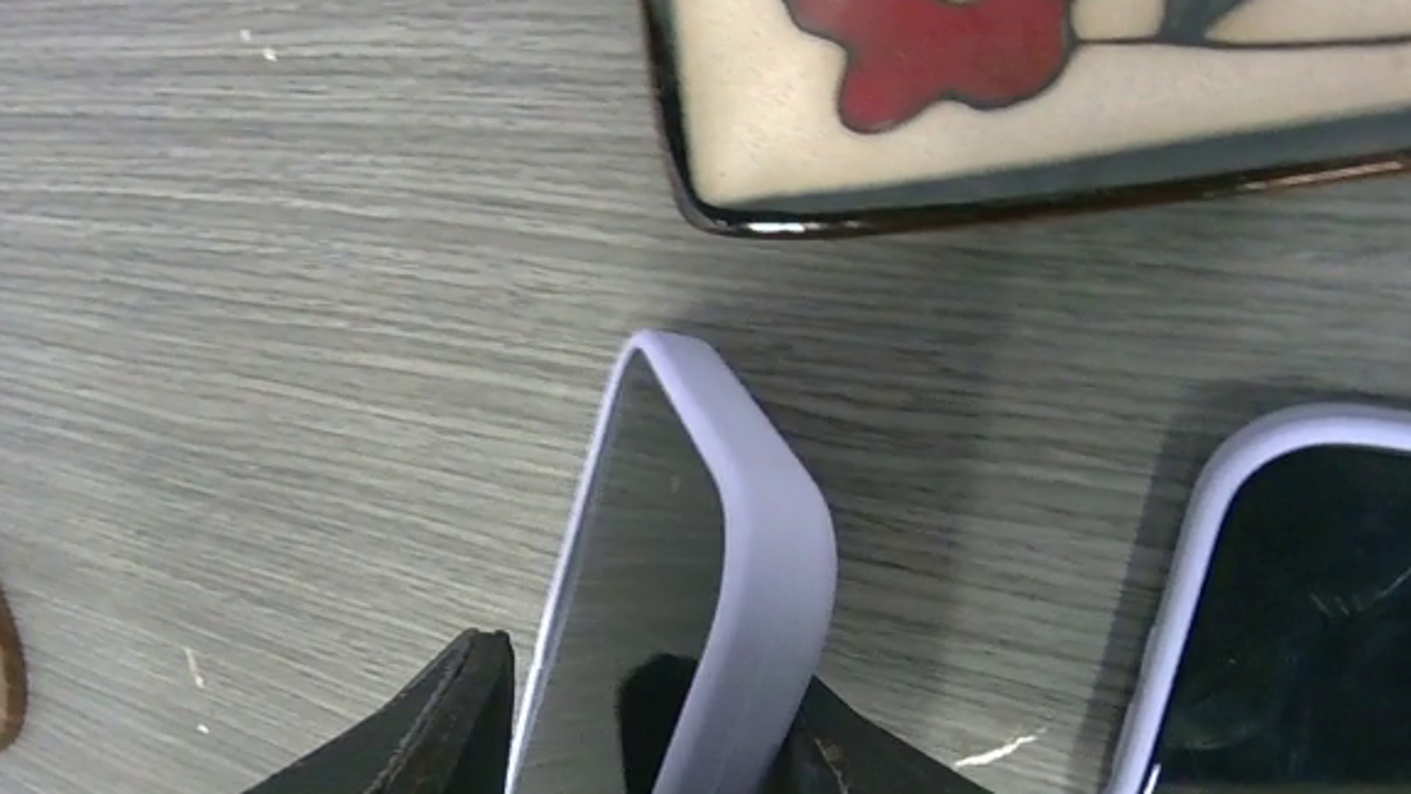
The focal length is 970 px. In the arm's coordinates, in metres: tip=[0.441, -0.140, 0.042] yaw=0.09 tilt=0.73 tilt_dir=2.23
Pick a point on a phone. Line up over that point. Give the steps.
Phone: pixel (1287, 643)
Where the gripper would land: (680, 608)
Error right in the picture: about 0.088 m
Error up in the picture: about 0.014 m (measured parallel to the ground, though from here the point appears below the landing spot)
Picture right, in the arm's axes = (cos(yaw), sin(yaw)) = (cos(0.09), sin(0.09)) = (0.996, 0.090)
Picture up, in the arm's axes = (-sin(yaw), cos(yaw)) = (-0.090, 0.996)
Move = error right * picture right + error up * picture up = 0.088 * (0.996, 0.090) + 0.014 * (-0.090, 0.996) = (0.086, 0.022) m
Target = tip + move = (0.441, -0.140) + (0.086, 0.022) = (0.527, -0.118) m
Length of the move = sqrt(0.086^2 + 0.022^2) = 0.089 m
Lined up to begin with (within 0.02 m)? 0.089 >= 0.02, so no
